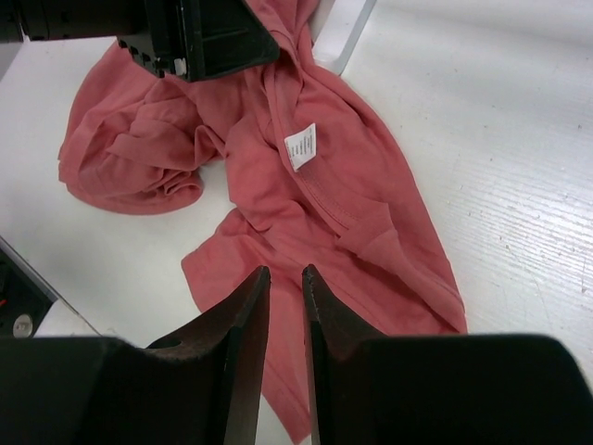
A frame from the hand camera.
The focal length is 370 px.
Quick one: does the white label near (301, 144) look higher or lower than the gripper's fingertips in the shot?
Higher.

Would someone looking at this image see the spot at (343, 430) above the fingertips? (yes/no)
No.

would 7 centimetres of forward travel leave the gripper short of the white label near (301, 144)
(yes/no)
Yes.

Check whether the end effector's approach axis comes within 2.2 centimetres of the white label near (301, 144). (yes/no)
No.

